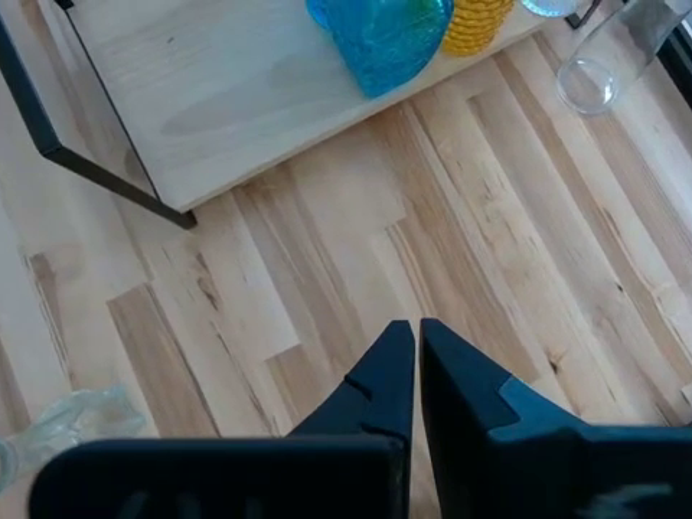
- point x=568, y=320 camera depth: 38cm
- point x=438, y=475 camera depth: 8cm
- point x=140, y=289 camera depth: 40cm
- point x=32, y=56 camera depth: 44cm
